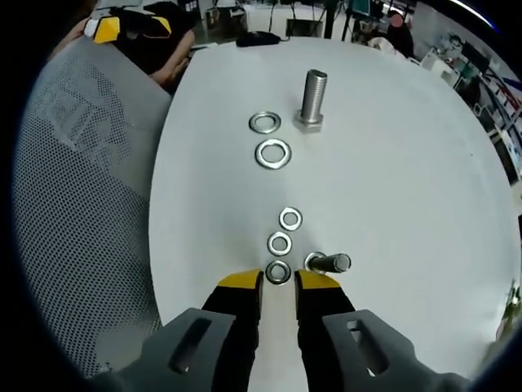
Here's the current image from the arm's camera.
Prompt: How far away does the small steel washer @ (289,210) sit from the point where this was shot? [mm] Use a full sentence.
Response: The estimated depth of the small steel washer @ (289,210) from the camera is 142 millimeters.

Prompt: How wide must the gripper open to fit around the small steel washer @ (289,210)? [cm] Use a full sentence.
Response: The estimated width of the small steel washer @ (289,210) is 1.8 centimeters.

